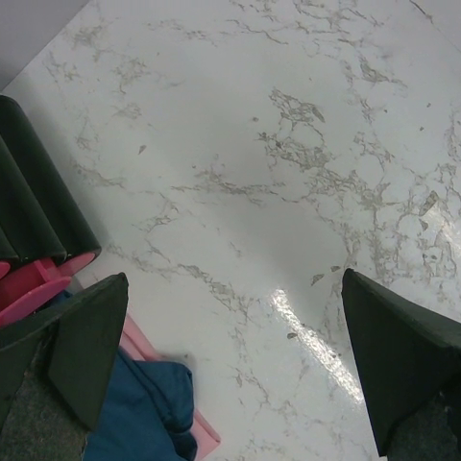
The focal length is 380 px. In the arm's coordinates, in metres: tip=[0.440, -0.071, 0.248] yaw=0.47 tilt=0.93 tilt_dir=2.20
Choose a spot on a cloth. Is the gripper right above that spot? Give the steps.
Cloth: pixel (147, 413)
Where the gripper would land: (286, 258)
Error right in the image ≈ -0.132 m
Error up in the image ≈ -0.149 m
Image right, in the arm's axes = (cos(yaw), sin(yaw)) = (cos(0.47), sin(0.47)) = (0.892, 0.453)
Image up, in the arm's axes = (-sin(yaw), cos(yaw)) = (-0.453, 0.892)
Move = error right * image right + error up * image up = -0.132 * (0.892, 0.453) + (-0.149) * (-0.453, 0.892) = (-0.050, -0.193) m
Goal = tip + move = (0.440, -0.071) + (-0.050, -0.193) = (0.390, -0.264) m
Distance to move = sqrt((-0.050)^2 + (-0.193)^2) = 0.199 m
Lined up (within 0.02 m)? 0.199 >= 0.02, so no
